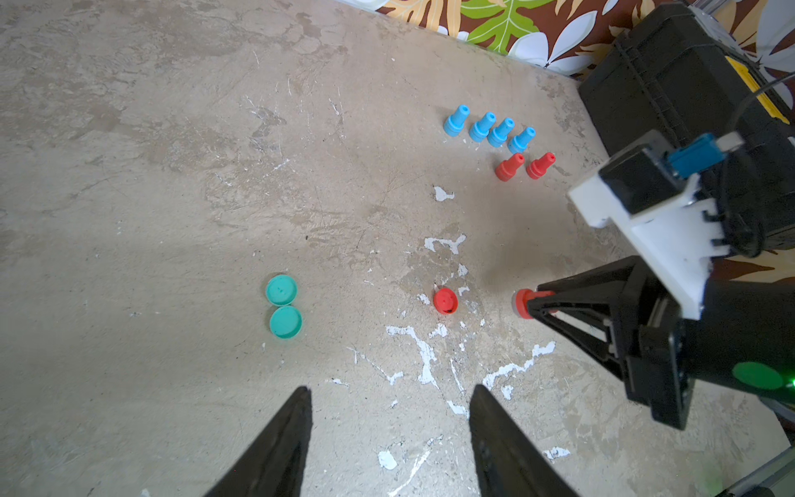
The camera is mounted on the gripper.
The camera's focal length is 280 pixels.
Prompt: Give the lateral move that would center the gripper on the green cap at (285,319). In cm, please.
Response: left: 9.3

Prompt: Determine the left-right offset of the small red cap at (445,301) from the fingertips. In cm, please.
Response: right: 5.7

Prompt: Estimate how much forward motion is left before the fingertips draw even with the small red cap at (445,301). In cm, please. Digits only.
Response: 18.4

Prompt: Measured only along the gripper's pointing direction, how far away from the fingertips is the green cap at (285,319) (cm)? Digits only.
Response: 12.5

